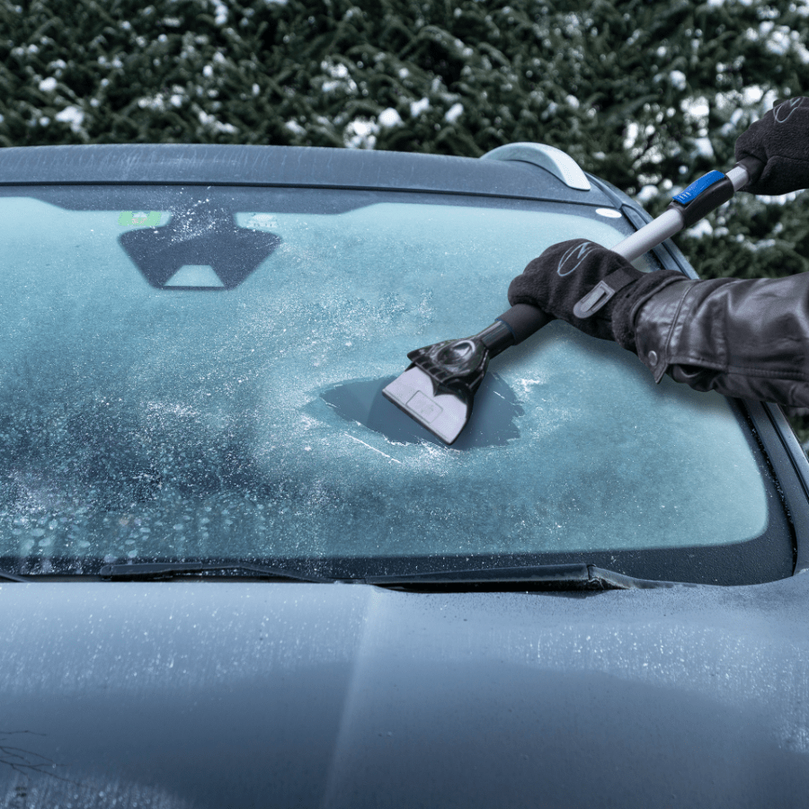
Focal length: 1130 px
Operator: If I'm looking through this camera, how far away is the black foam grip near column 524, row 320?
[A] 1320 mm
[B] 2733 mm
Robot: [A] 1320 mm
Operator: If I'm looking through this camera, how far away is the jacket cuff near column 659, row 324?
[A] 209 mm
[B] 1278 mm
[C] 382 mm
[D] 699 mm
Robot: [B] 1278 mm
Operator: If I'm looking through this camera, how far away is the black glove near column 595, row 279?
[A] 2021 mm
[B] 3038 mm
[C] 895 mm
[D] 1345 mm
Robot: [D] 1345 mm
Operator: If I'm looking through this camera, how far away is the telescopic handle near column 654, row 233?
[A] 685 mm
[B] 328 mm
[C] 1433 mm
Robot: [C] 1433 mm
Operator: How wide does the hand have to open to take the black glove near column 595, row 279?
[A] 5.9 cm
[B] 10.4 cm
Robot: [B] 10.4 cm
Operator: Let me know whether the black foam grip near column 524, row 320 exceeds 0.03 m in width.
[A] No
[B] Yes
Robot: [B] Yes
